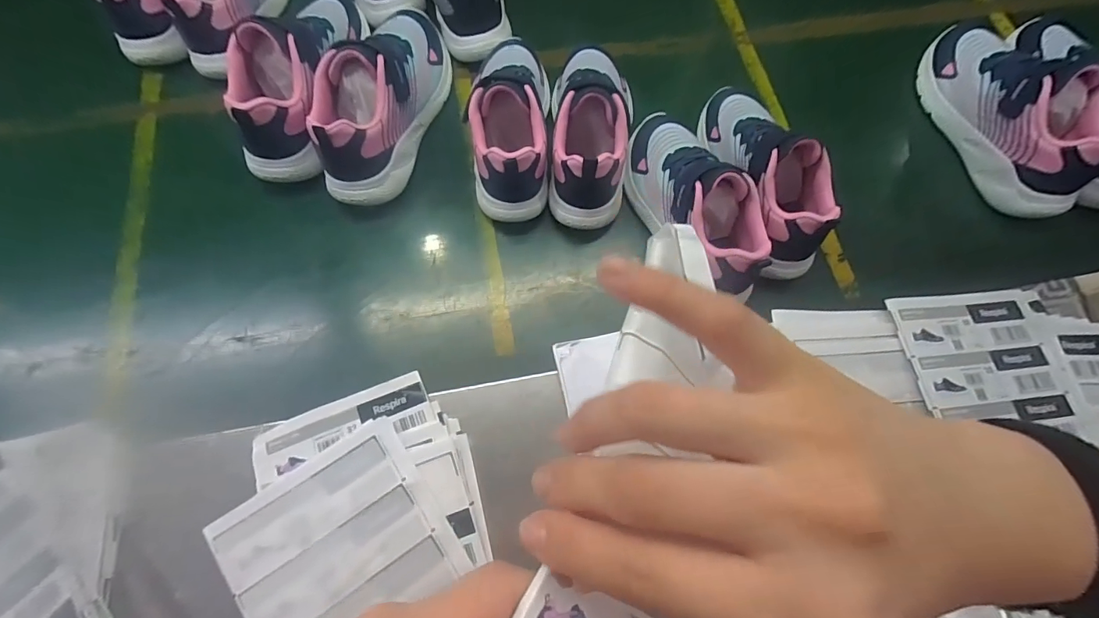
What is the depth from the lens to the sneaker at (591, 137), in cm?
47.9
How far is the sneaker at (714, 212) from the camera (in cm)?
44.3
